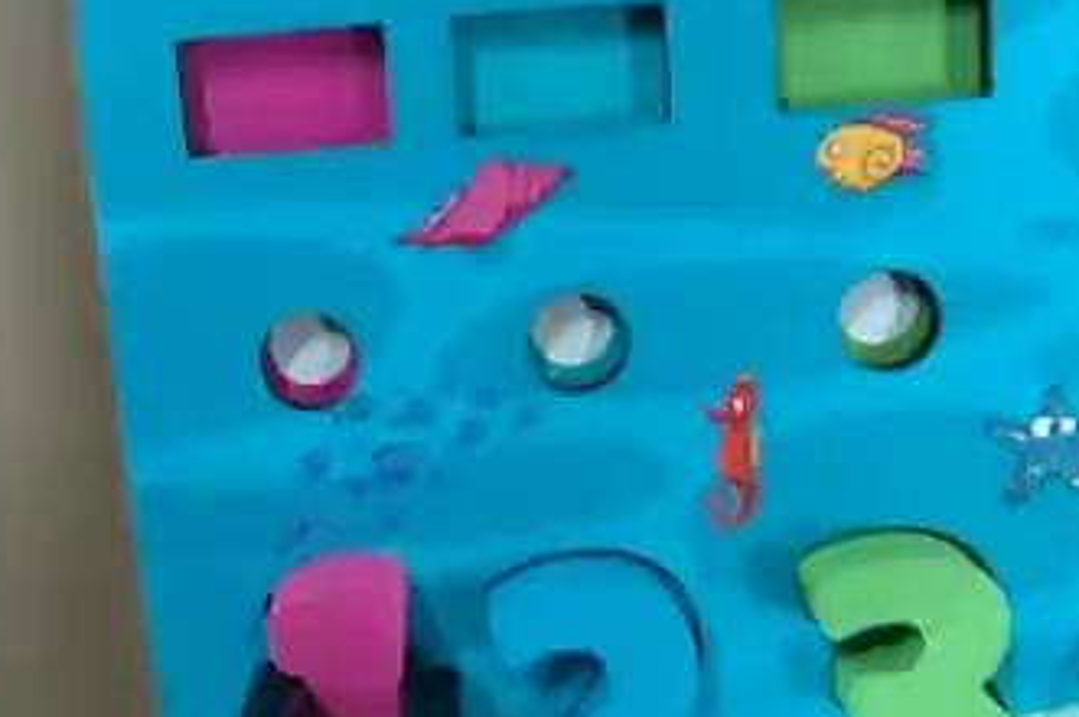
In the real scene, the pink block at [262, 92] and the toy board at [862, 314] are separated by 0.08 m, point to point.
